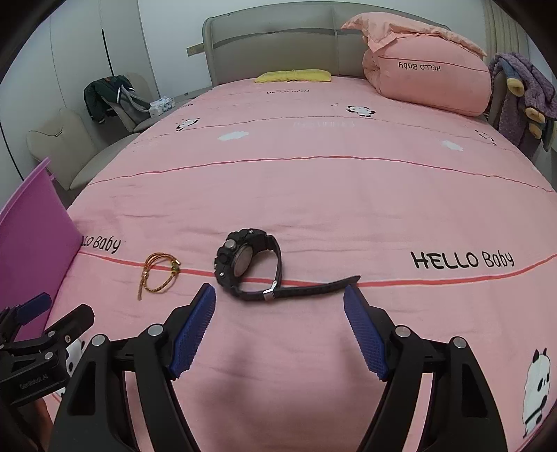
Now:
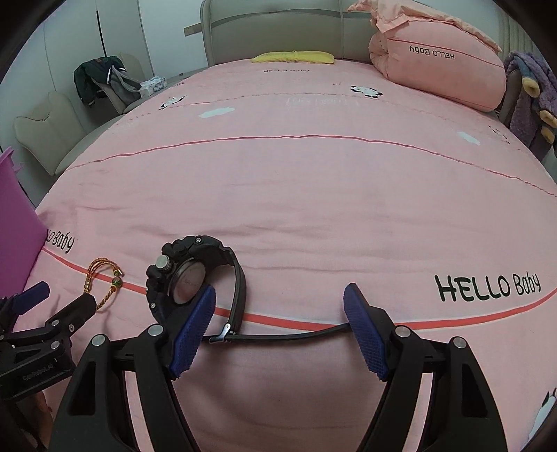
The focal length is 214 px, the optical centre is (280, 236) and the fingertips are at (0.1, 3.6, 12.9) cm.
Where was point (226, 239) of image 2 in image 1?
[266, 231]
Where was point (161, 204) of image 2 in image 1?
[204, 212]
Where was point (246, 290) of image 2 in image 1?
[281, 264]
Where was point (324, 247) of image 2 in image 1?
[332, 236]
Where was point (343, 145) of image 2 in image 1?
[342, 163]
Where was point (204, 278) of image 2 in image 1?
[251, 259]
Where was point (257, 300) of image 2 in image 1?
[288, 271]
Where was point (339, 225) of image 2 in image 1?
[342, 222]
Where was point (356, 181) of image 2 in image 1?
[353, 191]
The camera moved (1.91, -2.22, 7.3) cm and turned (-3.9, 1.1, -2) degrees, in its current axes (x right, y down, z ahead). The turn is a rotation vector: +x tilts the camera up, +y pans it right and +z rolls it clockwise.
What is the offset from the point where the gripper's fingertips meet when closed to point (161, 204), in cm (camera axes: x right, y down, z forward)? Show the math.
Match in image 1: (204, 212)
Lens distortion: too large to triangulate
Depth ≈ 20.2 cm
Right of the camera ≈ -12.7 cm
Down from the camera ≈ -3.4 cm
Offset = (right, down, depth) - fingertips = (-12.7, -3.4, 20.2) - (0.1, 3.6, 12.9) = (-12.8, -7.0, 7.3) cm
Between the fingers? no
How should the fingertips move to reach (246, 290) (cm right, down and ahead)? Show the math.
Match in image 1: (281, 264)
Lens distortion: small
Without the rotation = (281, 264) rotated by (3.9, -1.1, 2) degrees = (276, 249)
Disparity in y = 249 - 290 = -41 px
Pixels from centre = 249 - 236 = 13 px
Depth = (focal length × move down - pixels from centre × move ahead) / disparity = (214 × (-2.22) - 13 × 7.3) / (-41) = (-475.08 - 94.9) / (-41) = -569.98 / (-41) = 13.9 cm
Right of the camera = (x - centre x) × depth / focal length = (246 - 280) × 13.9 / 214 = -2.2 cm
Down from the camera = (y - centre y) × depth / focal length = (290 - 236) × 13.9 / 214 = 3.5 cm
Offset = (right, down, depth) - fingertips = (-2.2, 3.5, 13.9) - (0.1, 3.6, 12.9) = (-2.3, -0.1, 1.0) cm
Between the fingers? maybe
